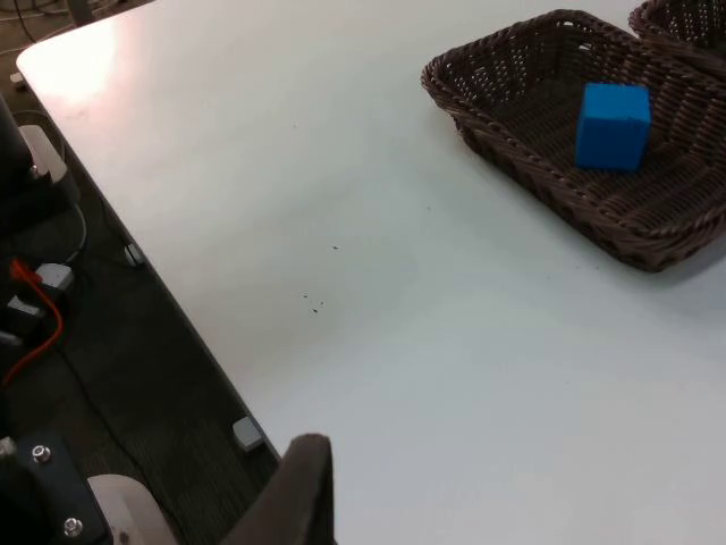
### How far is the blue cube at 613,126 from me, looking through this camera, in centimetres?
Approximately 55.4 centimetres.

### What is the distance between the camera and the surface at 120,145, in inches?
Approximately 27.2 inches.

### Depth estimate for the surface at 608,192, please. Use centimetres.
Approximately 56.9 centimetres.

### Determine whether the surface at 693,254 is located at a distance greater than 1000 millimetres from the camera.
No.

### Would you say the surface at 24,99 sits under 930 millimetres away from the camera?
No.

